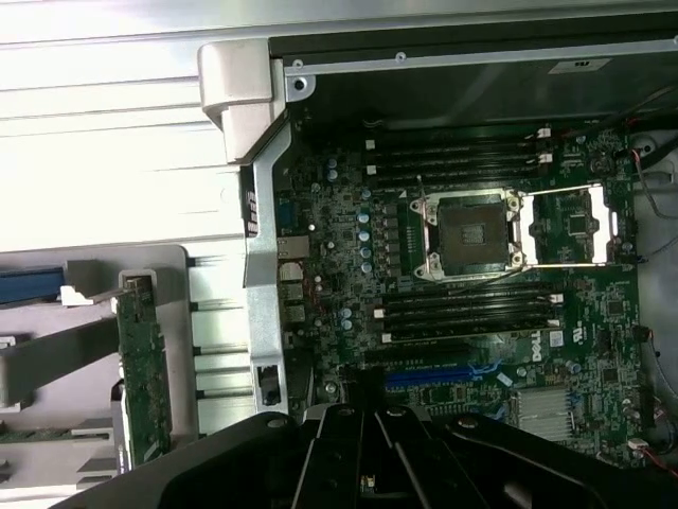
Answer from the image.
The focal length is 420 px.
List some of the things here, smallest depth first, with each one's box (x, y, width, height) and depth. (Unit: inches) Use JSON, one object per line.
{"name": "green circuit board", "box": [117, 277, 55, 191], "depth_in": 12.3}
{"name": "silver heat sink", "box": [517, 387, 55, 54], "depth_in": 14.0}
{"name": "green circuit board", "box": [275, 122, 377, 344], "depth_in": 14.1}

